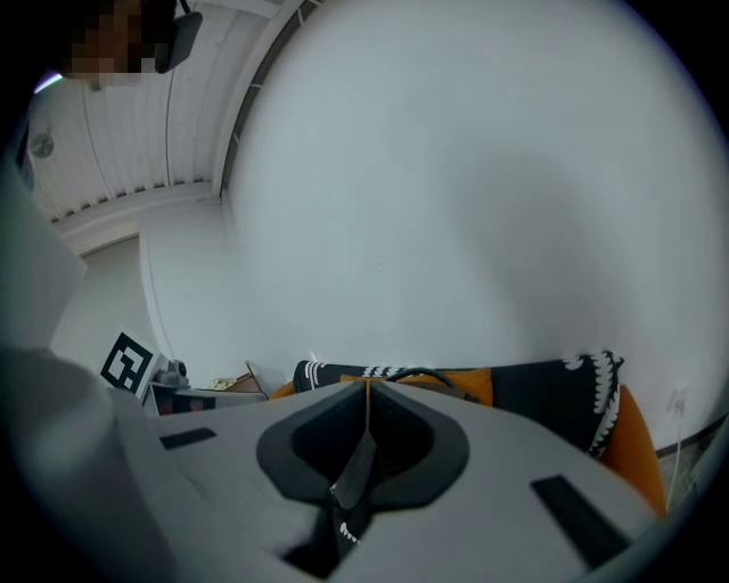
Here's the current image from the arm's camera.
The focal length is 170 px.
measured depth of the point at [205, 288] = 1.38 m
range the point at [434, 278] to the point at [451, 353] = 0.23 m
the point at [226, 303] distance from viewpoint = 1.50 m
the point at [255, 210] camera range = 1.09 m
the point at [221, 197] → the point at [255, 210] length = 1.23 m
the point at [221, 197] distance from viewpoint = 1.61 m
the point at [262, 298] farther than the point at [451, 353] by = 0.94 m
